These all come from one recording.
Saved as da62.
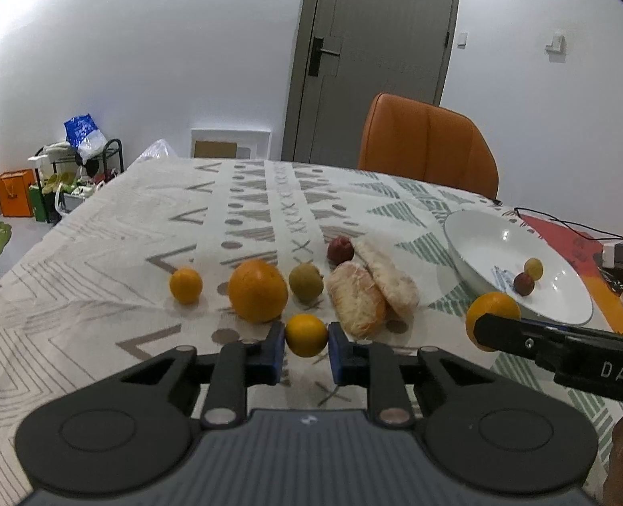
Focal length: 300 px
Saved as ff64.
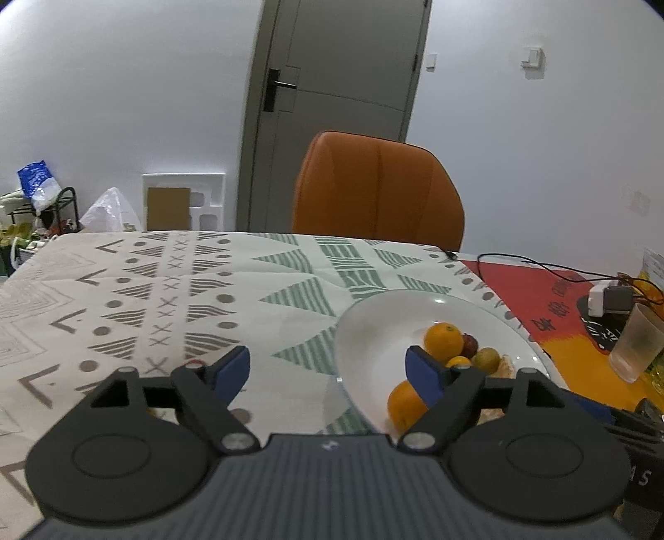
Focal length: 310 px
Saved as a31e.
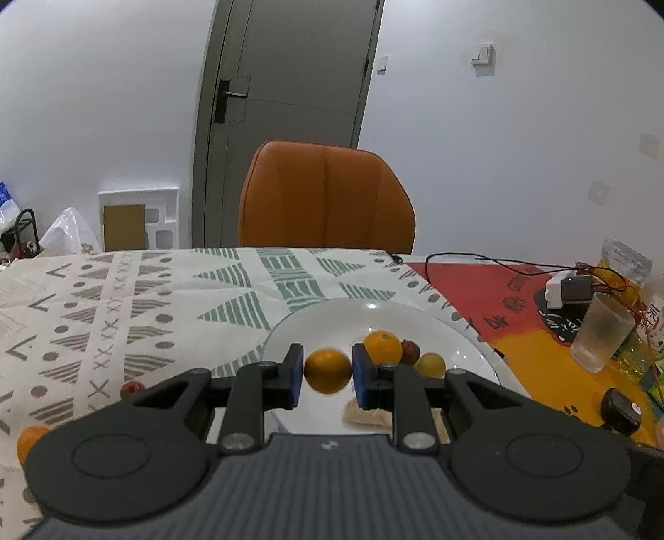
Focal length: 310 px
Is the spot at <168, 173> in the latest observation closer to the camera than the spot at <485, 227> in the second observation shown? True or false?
false

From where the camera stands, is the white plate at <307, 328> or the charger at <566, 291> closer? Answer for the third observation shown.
white plate

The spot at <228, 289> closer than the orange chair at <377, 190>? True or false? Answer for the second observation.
true

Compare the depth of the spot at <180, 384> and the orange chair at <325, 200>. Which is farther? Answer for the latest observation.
orange chair at <325, 200>

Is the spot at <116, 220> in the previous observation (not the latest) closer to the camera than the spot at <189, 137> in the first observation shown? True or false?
true

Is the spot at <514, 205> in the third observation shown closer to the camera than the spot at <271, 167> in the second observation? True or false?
true

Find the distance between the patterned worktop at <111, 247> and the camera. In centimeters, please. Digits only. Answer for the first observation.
23.6

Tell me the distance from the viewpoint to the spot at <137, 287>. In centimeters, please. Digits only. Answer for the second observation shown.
30.1

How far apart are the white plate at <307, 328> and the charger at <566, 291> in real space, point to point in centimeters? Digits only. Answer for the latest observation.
51.2

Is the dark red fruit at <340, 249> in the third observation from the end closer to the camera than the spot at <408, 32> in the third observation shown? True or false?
true

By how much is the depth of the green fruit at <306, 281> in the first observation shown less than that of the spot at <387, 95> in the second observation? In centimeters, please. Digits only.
125.9

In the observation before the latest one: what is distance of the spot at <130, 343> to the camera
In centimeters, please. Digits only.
22.7

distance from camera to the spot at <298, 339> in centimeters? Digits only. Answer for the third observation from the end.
13.2

